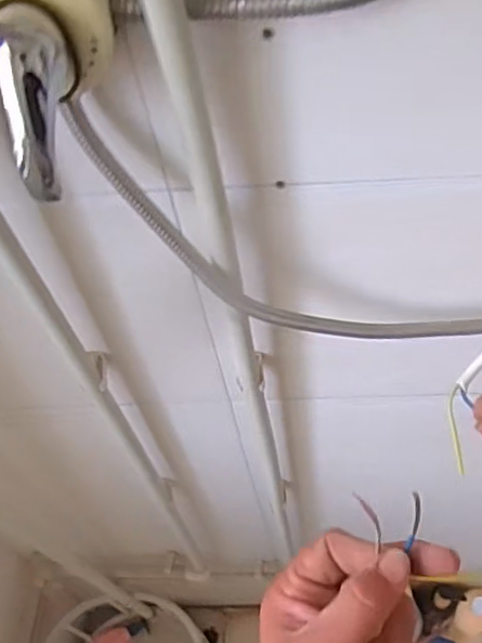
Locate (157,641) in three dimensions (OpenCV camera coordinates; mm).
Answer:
(-177, 676, 1409)

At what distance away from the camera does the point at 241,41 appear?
0.41m

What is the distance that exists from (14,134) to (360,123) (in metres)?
0.22

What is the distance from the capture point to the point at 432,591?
1223 millimetres

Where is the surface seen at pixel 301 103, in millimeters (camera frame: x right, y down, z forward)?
(39, -138, 452)

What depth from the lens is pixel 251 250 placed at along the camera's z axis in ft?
1.80

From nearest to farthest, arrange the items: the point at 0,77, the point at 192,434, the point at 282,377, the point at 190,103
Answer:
the point at 0,77, the point at 190,103, the point at 282,377, the point at 192,434

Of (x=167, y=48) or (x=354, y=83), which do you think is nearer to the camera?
(x=167, y=48)

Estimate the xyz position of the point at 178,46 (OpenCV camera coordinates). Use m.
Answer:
(-0.032, -0.142, 0.376)

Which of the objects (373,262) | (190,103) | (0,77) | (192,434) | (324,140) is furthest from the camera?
(192,434)

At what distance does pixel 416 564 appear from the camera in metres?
0.33

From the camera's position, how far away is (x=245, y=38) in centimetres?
41.1

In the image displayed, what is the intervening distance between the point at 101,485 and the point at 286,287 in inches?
22.44

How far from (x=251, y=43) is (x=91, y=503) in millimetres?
791

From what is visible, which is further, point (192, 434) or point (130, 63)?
point (192, 434)

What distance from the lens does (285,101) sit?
0.45 m

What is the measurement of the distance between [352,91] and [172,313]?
49.4 centimetres

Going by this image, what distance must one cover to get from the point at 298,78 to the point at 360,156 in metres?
0.08

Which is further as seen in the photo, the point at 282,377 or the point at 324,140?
the point at 282,377

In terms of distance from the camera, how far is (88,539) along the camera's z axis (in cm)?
108.3

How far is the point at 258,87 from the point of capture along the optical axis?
0.44 m

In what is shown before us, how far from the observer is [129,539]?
110.0 centimetres

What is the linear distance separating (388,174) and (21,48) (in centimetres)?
25.4
